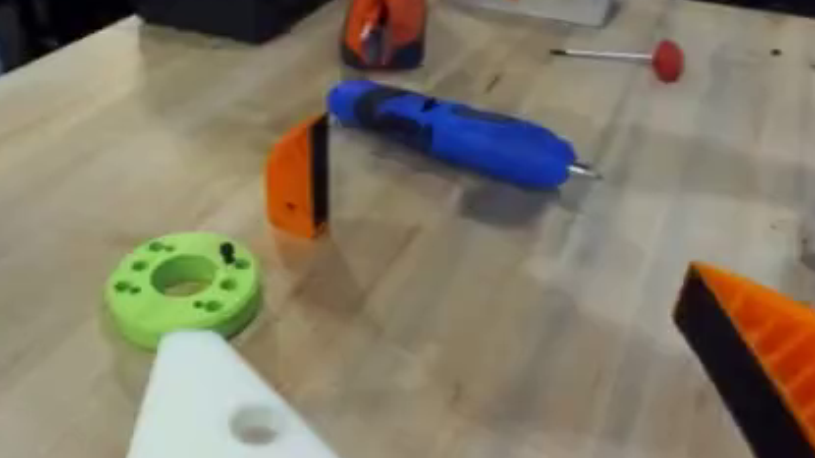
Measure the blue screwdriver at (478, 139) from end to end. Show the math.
Physical span ≈ 22.0 cm
Edge pixels: (331, 94), (597, 176)
Span in pixels = √((597 − 331)² + (176 − 94)²) = 278 px
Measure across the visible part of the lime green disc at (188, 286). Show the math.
Physical span ≈ 8.5 cm
Edge pixels: (107, 301), (258, 274)
Span in pixels = √((258 − 107)² + (301 − 274)²) = 153 px
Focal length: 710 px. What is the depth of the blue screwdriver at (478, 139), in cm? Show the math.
Distance from the camera = focal length × physical span / span in pixels = 710 × 22.0 / 278 = 56.2 cm
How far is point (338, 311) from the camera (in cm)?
42.5
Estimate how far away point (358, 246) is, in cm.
47.4
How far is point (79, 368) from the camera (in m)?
0.387
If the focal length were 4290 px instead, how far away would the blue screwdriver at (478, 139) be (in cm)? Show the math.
Distance from the camera = focal length × physical span / span in pixels = 4290 × 22.0 / 278 = 339.5 cm
